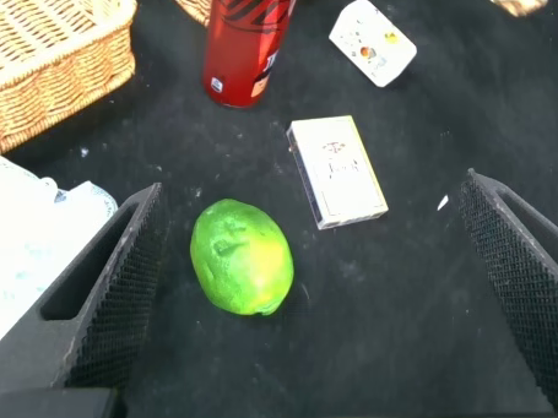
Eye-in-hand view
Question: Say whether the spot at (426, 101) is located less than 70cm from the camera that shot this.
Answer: Yes.

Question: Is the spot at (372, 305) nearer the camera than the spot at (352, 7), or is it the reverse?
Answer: The spot at (372, 305).

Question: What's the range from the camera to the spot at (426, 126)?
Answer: 41.6cm.

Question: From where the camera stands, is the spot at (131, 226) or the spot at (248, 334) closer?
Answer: The spot at (131, 226).

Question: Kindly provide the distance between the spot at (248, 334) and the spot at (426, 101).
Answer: 31.3cm.

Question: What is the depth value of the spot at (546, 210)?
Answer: 42.1cm.

